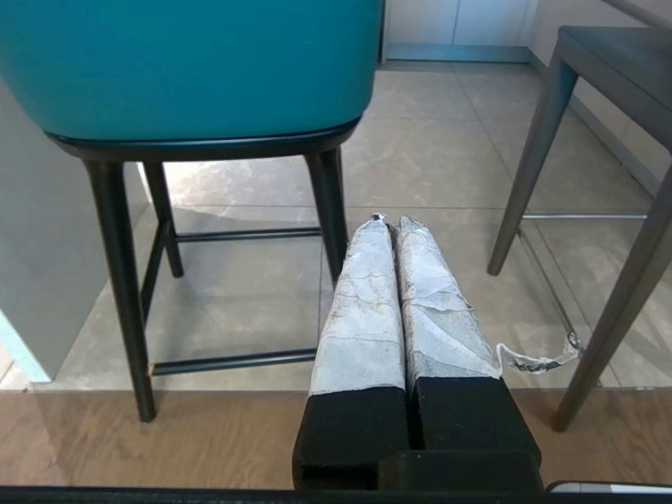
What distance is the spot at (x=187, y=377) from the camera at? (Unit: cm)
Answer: around 91 cm
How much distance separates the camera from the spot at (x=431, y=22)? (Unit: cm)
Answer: around 215 cm
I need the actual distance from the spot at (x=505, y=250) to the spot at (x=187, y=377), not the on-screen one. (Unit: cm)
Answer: around 76 cm
